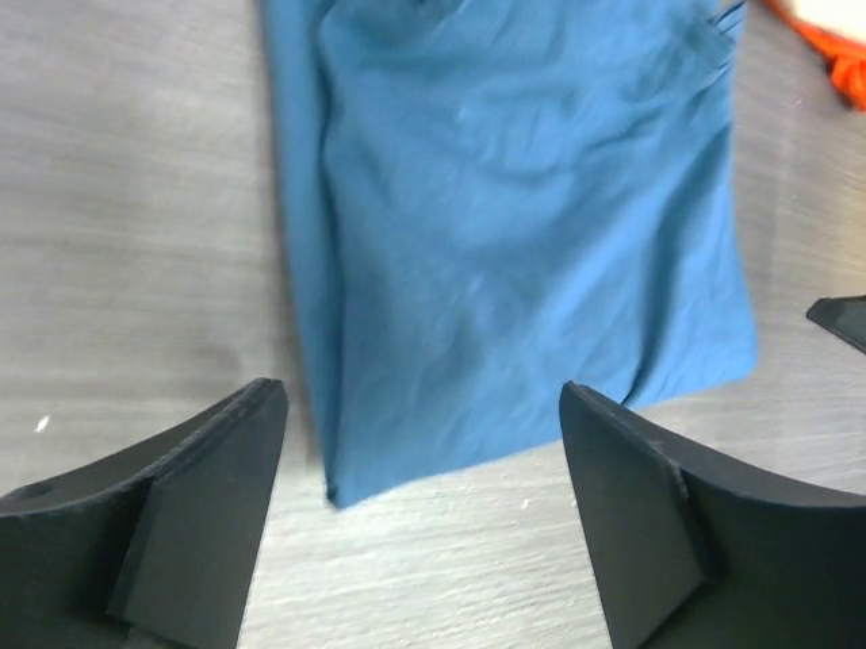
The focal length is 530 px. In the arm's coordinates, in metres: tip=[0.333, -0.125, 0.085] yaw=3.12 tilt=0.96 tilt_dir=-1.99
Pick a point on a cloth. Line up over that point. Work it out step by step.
Cloth: pixel (506, 168)
Where the gripper would land: (358, 375)
Gap right in the image ≈ 0.064 m
Gap up in the image ≈ 0.081 m
Image right, in the arm's axes = (cos(yaw), sin(yaw)) = (cos(3.12), sin(3.12)) = (-1.000, 0.022)
Image up, in the arm's axes = (-sin(yaw), cos(yaw)) = (-0.022, -1.000)
Move = gap right * image right + gap up * image up = 0.064 * (-1.000, 0.022) + 0.081 * (-0.022, -1.000) = (-0.066, -0.080) m
New position = tip + move = (0.333, -0.125) + (-0.066, -0.080) = (0.267, -0.205) m
Length of the move = sqrt((-0.066)^2 + (-0.080)^2) = 0.104 m
Already lined up (within 0.02 m)? 0.104 >= 0.02, so no
